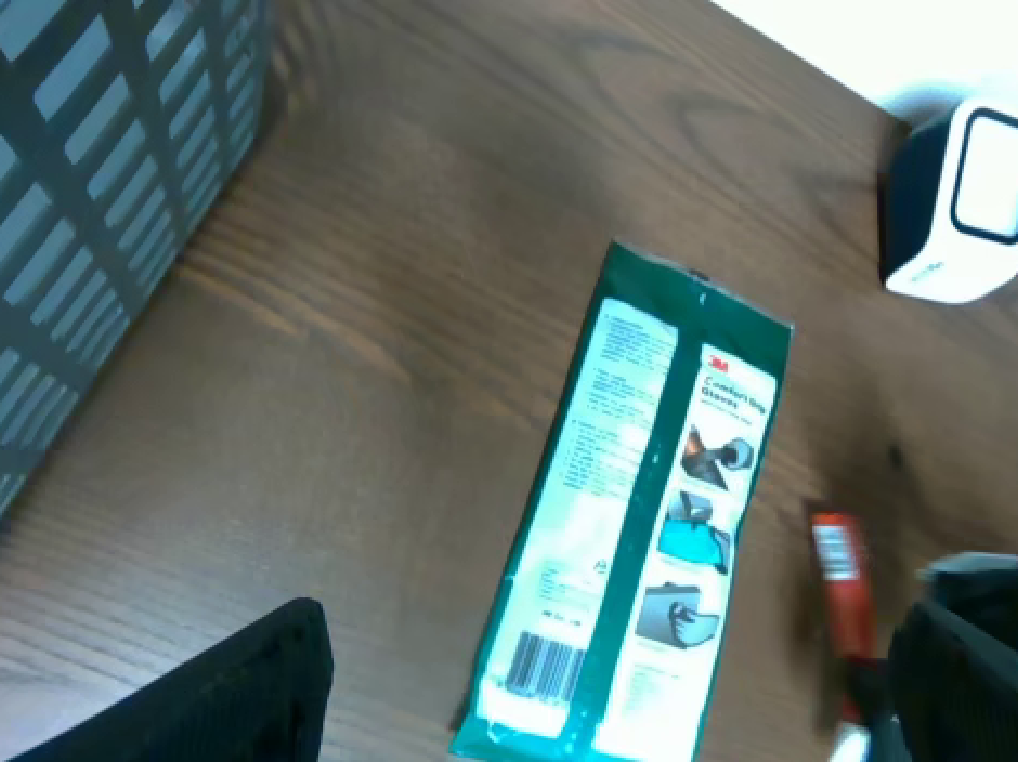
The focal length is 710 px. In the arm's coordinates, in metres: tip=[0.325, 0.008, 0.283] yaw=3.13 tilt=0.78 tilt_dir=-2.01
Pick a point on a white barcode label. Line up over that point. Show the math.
White barcode label: at (544, 669)
Going straight down, the gripper lands at: (382, 579)
Error right in the picture ≈ 0.084 m
Error up in the picture ≈ -0.045 m
Picture right, in the arm's axes = (cos(yaw), sin(yaw)) = (cos(3.13), sin(3.13)) = (-1.000, 0.012)
Picture up, in the arm's axes = (-sin(yaw), cos(yaw)) = (-0.012, -1.000)
Move = error right × picture right + error up × picture up = 0.084 × (-1.000, 0.012) + (-0.045) × (-0.012, -1.000) = (-0.083, 0.046) m
Goal = tip + move = (0.325, 0.008) + (-0.083, 0.046) = (0.242, 0.054) m
Length of the move = √((-0.083)² + 0.046²) = 0.095 m
Lined up already (within 0.02 m)? 0.095 ≥ 0.02, so no
